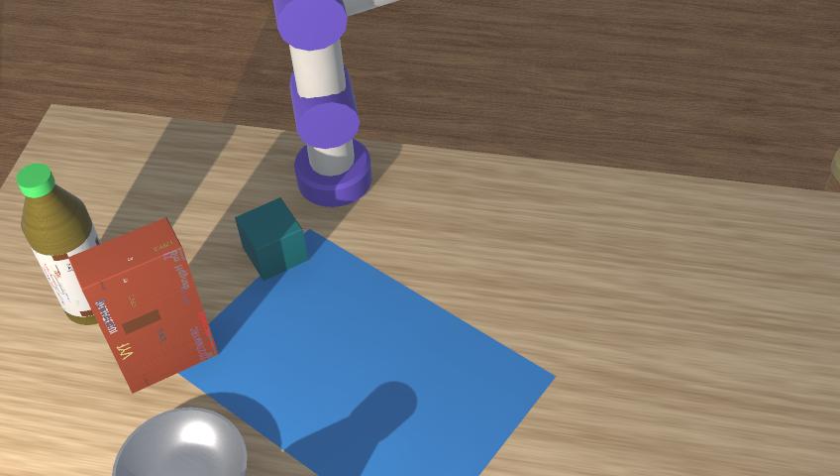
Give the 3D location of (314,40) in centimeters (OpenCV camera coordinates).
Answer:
(-9.8, -18.3, 93.5)

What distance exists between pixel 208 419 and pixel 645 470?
0.398 m

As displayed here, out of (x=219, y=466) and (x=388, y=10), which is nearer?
(x=219, y=466)

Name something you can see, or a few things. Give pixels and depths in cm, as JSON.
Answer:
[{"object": "bottle", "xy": [56, 236], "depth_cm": 91.6}]

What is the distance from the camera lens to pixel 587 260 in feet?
3.453

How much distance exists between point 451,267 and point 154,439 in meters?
0.342

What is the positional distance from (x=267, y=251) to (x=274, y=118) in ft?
4.092

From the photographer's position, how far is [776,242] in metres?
1.060

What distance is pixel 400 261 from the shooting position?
1059 millimetres

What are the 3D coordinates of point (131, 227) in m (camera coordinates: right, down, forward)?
(-0.315, -0.011, 1.100)

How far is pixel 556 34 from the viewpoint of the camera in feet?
7.791

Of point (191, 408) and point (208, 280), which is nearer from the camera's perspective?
point (191, 408)

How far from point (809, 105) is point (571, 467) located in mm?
1558

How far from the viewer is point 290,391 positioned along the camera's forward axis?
0.963 metres

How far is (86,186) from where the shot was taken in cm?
114.1

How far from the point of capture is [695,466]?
0.901 meters

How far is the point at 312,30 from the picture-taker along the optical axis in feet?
3.036
